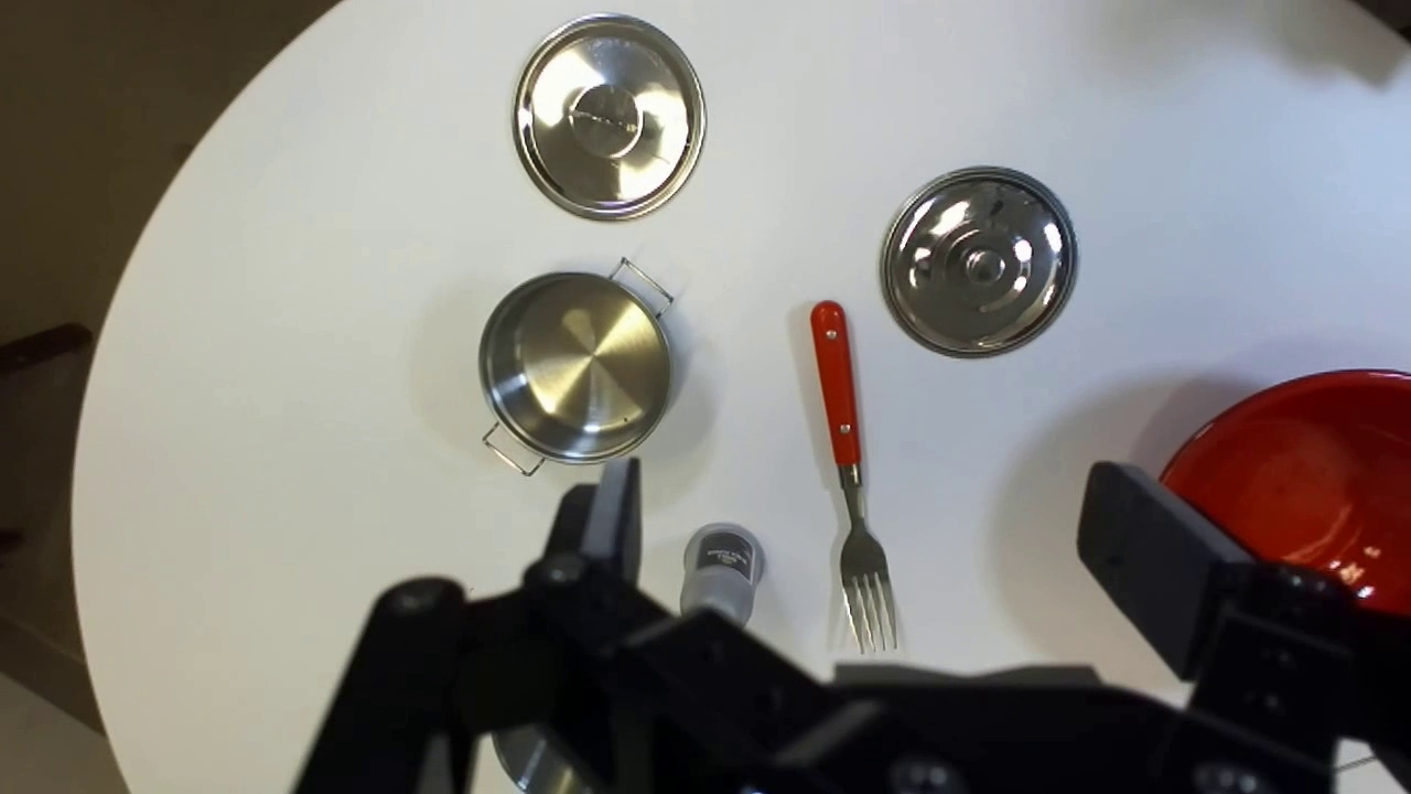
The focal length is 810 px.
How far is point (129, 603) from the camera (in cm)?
52.3
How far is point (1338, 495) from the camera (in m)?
0.394
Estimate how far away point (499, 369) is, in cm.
41.8
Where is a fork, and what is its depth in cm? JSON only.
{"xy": [864, 577], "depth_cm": 43.8}
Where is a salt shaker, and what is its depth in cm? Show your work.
Position in the image: (722, 549)
Endpoints: (685, 563), (759, 579)
Span in pixels = √((759 − 685)² + (579 − 563)²) = 76 px
Real span ≈ 4.0 cm
Depth = focal length × real span ÷ span in pixels = 810 × 4.0 ÷ 76 = 42.6 cm
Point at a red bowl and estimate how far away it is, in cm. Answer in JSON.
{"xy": [1291, 470], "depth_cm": 39.6}
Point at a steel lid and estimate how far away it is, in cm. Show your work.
Position in the image: (610, 103)
Endpoints: (515, 116), (704, 116)
Span in pixels = 704 − 515 = 189 px
Real span ≈ 10.1 cm
Depth = focal length × real span ÷ span in pixels = 810 × 10.1 ÷ 189 = 43.3 cm
